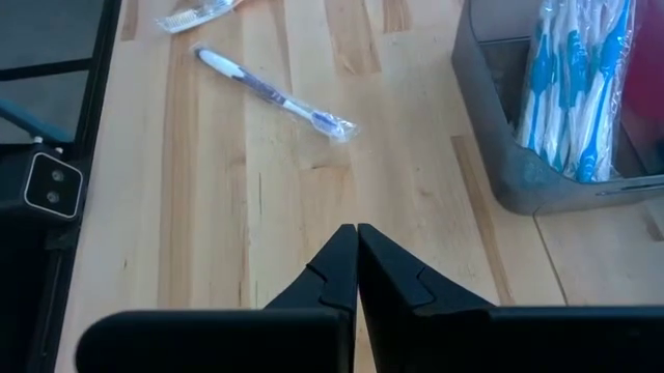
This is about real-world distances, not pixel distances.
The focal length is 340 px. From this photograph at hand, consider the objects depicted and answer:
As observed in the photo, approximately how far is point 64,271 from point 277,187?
0.179m

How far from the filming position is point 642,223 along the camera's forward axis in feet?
0.827

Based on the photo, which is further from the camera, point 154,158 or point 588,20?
point 154,158

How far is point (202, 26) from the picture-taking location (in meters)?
0.360

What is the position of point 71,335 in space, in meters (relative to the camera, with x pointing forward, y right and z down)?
(0.245, -0.190, 0.110)

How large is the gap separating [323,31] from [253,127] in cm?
13.0

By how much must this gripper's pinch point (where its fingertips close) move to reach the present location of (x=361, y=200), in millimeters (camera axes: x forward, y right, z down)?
(164, 14, -5)

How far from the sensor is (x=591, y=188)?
20.0cm

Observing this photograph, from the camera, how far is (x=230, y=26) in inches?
14.10

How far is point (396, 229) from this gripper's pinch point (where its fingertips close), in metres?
0.159

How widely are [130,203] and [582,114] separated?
0.352 metres

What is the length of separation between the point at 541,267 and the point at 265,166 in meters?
0.227

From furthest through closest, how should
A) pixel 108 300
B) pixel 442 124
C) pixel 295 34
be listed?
pixel 295 34 > pixel 442 124 > pixel 108 300

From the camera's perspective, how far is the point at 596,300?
0.233 metres

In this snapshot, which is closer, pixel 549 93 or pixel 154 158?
pixel 549 93

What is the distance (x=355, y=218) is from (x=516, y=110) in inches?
6.71

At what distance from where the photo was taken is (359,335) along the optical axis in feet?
0.767

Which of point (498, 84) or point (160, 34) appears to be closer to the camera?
point (498, 84)

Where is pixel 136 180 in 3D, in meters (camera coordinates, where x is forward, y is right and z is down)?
(0.291, -0.168, -0.003)

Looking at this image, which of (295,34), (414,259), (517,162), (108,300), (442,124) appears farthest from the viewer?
(295,34)

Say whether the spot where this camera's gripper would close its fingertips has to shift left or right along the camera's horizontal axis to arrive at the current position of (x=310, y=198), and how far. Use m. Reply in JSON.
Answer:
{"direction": "left", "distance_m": 0.027}

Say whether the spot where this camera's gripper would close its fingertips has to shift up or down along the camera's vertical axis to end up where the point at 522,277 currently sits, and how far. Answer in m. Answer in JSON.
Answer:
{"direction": "down", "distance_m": 0.049}

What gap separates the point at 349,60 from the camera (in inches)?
13.00

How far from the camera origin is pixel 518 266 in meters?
0.245

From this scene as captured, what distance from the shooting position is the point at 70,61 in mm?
1462

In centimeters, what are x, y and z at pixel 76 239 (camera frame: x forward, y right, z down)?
(27.2, -20.7, 4.5)

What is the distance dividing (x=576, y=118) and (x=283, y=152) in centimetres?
22.1
